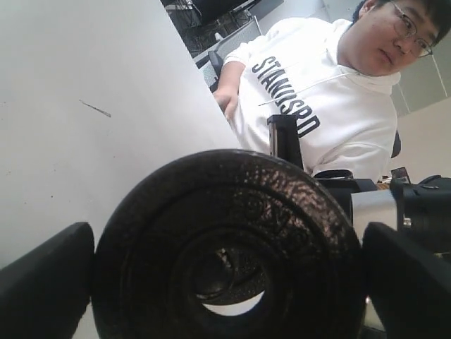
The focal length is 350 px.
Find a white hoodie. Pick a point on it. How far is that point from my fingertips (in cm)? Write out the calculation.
Where the fingertips would meet: at (229, 246), depth: about 12.0 cm
White hoodie: at (293, 75), depth: about 82.1 cm
Forward = object depth - fingertip depth = 82.1 - 12.0 = 70.1 cm
Right of the fingertips: about 16.2 cm
Down from the fingertips: about -21.5 cm
Total distance = sqrt(forward^2 + right^2 + down^2) = sqrt(70.1^2 + 16.2^2 + (-21.5)^2) = 75.1 cm
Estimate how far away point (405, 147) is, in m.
3.679
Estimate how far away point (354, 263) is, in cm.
10.5
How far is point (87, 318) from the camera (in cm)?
22.4
